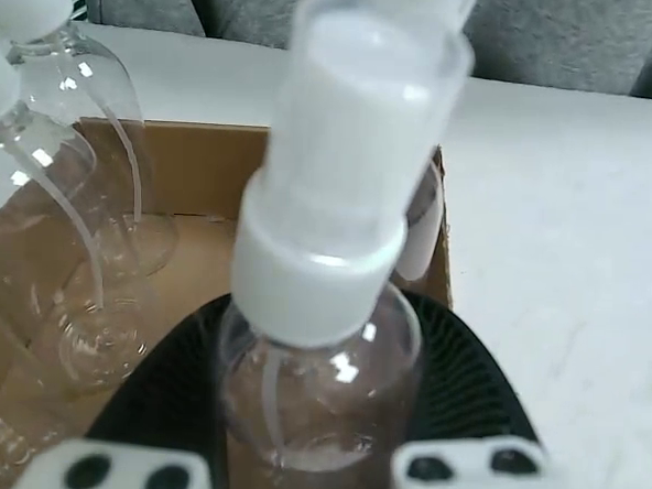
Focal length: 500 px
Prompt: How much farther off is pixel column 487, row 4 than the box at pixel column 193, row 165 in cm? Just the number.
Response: 7.4

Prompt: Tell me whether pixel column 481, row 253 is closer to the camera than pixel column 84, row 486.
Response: no

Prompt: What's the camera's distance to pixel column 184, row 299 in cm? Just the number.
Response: 22.1

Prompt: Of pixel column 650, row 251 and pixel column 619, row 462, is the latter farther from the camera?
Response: no

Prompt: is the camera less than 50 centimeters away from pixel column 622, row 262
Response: yes

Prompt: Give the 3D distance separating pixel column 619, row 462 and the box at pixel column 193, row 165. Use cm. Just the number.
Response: 20.7

